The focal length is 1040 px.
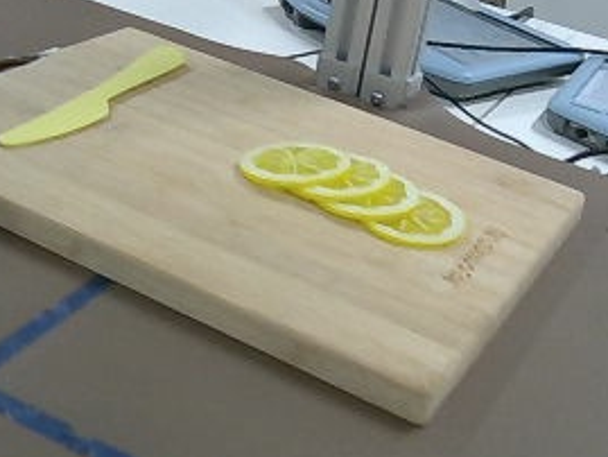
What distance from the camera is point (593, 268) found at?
0.557m

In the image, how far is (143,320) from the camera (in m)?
0.452

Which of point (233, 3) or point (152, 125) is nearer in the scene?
point (152, 125)

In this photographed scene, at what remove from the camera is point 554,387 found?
18.03 inches

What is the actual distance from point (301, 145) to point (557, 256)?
0.152 meters

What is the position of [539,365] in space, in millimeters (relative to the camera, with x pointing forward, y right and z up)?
(471, 106, -62)

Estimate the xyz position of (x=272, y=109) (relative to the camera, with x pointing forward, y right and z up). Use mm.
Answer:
(629, -19, 72)

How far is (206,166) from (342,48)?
0.177m

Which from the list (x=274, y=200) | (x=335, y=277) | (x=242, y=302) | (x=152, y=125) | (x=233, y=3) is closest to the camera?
(x=242, y=302)

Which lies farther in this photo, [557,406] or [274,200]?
[274,200]

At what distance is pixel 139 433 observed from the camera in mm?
392

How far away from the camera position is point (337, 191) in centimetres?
52.8

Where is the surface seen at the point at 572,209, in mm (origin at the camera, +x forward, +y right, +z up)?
(579, 150, 11)

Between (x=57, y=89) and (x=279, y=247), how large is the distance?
0.194 metres

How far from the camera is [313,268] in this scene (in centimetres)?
47.8

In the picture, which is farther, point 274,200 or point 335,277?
point 274,200

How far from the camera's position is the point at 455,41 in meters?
1.104

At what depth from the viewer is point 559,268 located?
551mm

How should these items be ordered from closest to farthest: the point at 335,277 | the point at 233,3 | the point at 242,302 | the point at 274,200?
the point at 242,302
the point at 335,277
the point at 274,200
the point at 233,3

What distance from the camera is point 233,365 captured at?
43.6 cm

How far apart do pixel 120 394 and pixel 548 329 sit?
8.23 inches

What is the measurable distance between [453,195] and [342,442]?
20.1 cm

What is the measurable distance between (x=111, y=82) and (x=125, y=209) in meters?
0.143
